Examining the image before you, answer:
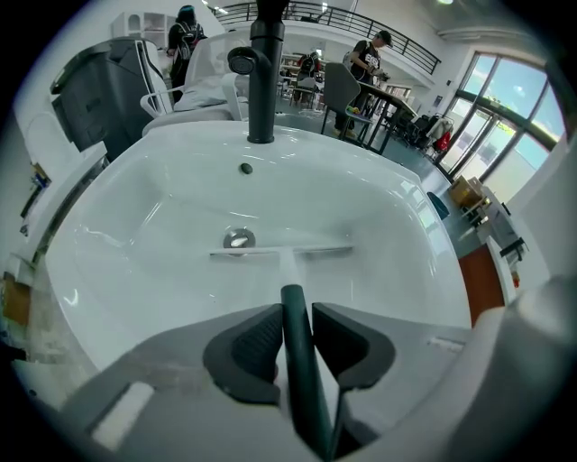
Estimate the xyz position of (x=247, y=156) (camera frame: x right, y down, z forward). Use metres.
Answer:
(-0.069, -0.122, 0.190)

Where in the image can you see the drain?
(239, 237)

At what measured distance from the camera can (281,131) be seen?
0.21 meters

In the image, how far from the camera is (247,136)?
0.646ft

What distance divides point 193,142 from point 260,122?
0.426 feet

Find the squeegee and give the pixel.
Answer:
(281, 253)

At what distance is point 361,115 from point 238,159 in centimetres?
151.6

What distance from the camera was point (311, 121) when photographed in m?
1.81

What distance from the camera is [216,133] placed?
19.4 cm

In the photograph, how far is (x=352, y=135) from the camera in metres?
1.62

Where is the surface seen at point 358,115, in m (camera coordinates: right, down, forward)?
(0.610, -1.094, 0.932)

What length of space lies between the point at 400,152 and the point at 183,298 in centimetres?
344.0

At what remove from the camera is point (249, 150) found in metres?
0.19

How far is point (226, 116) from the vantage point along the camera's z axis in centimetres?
42.2

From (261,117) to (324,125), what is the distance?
1480 mm

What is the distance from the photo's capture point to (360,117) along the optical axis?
895mm
